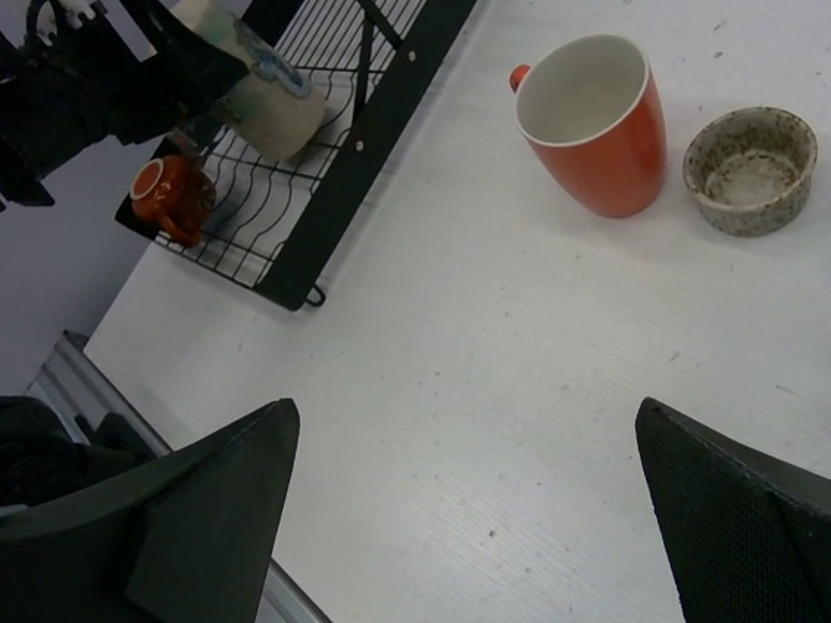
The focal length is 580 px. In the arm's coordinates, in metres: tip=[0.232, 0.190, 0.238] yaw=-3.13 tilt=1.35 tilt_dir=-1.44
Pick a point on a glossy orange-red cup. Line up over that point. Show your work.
Glossy orange-red cup: pixel (590, 115)
Going straight down, the gripper lands at: (657, 503)
Offset right in the image ≈ 0.004 m
Offset up in the image ≈ 0.237 m
Image right, in the arm's axes = (cos(yaw), sin(yaw)) = (cos(-3.13), sin(-3.13)) = (-1.000, -0.012)
Image up, in the arm's axes = (-sin(yaw), cos(yaw)) = (0.012, -1.000)
Move = offset right * image right + offset up * image up = 0.004 * (-1.000, -0.012) + 0.237 * (0.012, -1.000) = (-0.001, -0.237) m
Goal = tip + move = (0.232, 0.190) + (-0.001, -0.237) = (0.231, -0.047) m
Distance to move = sqrt((-0.001)^2 + (-0.237)^2) = 0.237 m
Lined up before moving (within 0.02 m)? 0.237 >= 0.02, so no
